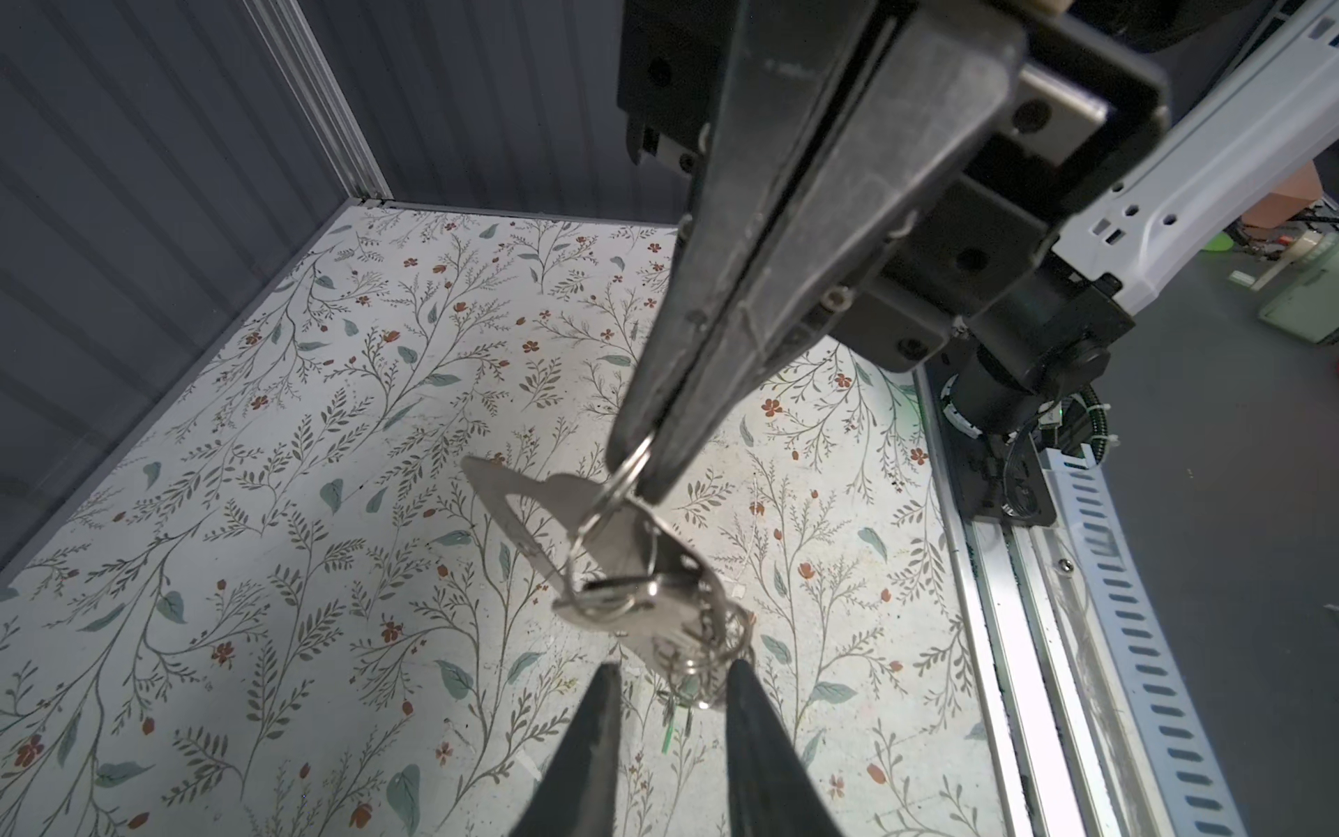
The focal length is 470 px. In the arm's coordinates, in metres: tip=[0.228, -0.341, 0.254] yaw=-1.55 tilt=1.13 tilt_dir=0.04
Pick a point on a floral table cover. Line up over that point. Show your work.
Floral table cover: at (290, 655)
Spot straight below the gripper: (686, 769)
Error right in the image ≈ -0.271 m
Error up in the image ≈ 0.065 m
Image right, in the arm's axes = (cos(yaw), sin(yaw)) = (cos(-1.55), sin(-1.55)) = (0.021, -1.000)
Image up, in the arm's axes = (-sin(yaw), cos(yaw)) = (1.000, 0.021)
Move = error right * image right + error up * image up = -0.271 * (0.021, -1.000) + 0.065 * (1.000, 0.021) = (0.059, 0.272) m
New position = tip + move = (0.228, -0.341) + (0.059, 0.272) = (0.287, -0.069) m
Length of the move = sqrt(0.059^2 + 0.272^2) = 0.278 m
Lined up already (within 0.02 m)? 0.278 >= 0.02, so no
